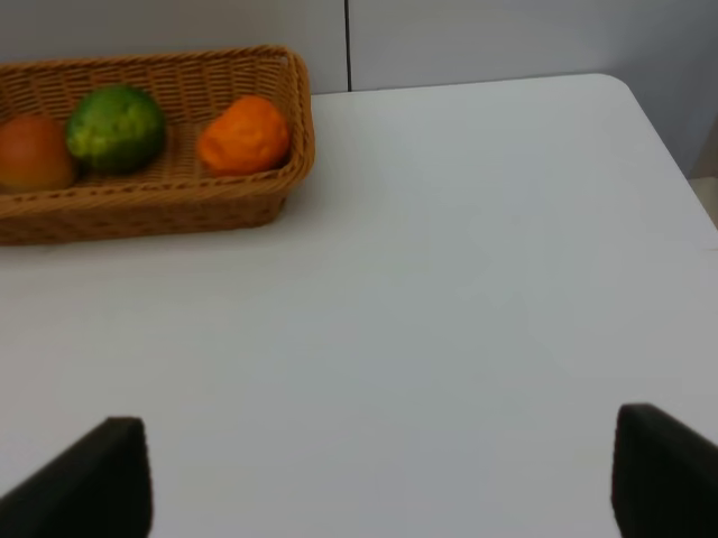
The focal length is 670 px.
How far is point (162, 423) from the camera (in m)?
0.432
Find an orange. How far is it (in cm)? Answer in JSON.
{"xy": [245, 142], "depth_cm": 51.4}
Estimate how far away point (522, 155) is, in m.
0.618
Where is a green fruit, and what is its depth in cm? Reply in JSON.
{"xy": [116, 133], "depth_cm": 55.2}
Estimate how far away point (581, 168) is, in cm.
60.3
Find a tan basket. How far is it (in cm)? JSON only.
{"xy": [173, 196], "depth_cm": 48.5}
